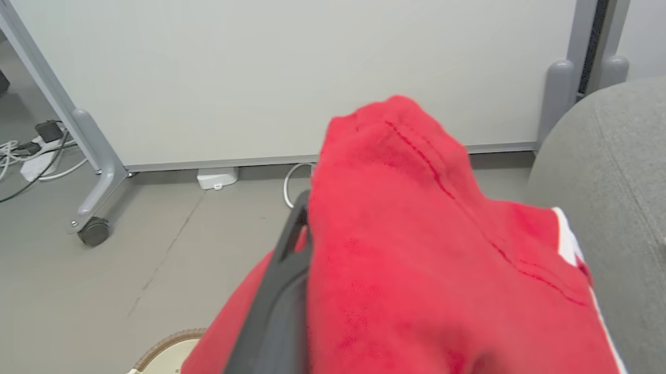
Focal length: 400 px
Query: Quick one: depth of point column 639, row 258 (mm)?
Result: about 257 millimeters
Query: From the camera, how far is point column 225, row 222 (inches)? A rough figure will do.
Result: about 33 inches
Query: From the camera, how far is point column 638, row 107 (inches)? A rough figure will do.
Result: about 14 inches
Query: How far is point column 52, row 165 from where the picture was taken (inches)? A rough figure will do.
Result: about 45 inches
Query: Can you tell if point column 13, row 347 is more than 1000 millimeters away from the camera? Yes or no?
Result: no
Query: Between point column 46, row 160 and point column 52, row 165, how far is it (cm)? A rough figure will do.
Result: about 3 centimeters
